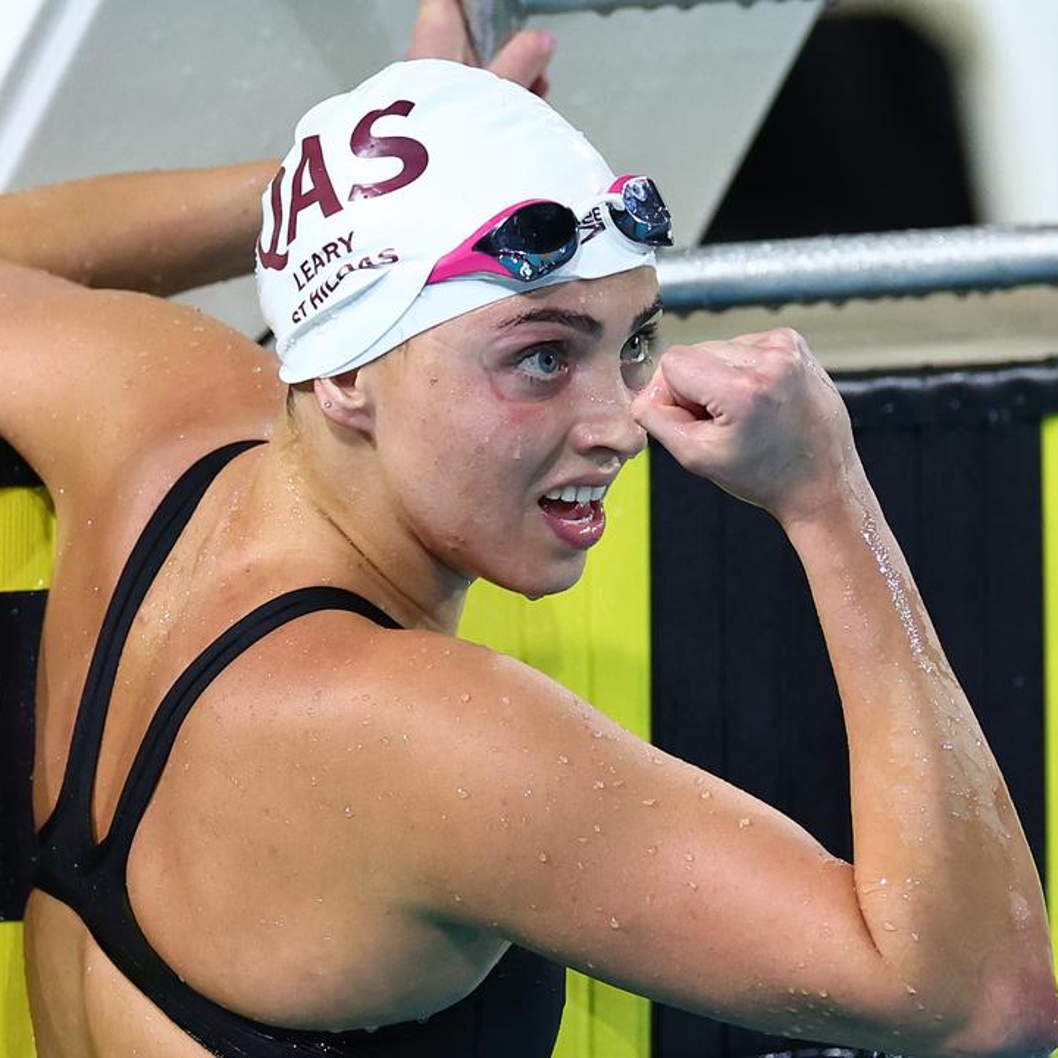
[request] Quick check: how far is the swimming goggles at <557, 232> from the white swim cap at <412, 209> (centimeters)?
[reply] Somewhere around 9.1 cm.
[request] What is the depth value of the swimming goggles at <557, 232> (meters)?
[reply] Close to 2.010 m.
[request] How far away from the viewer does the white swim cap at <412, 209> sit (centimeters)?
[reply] It's roughly 204.8 cm from the lens.
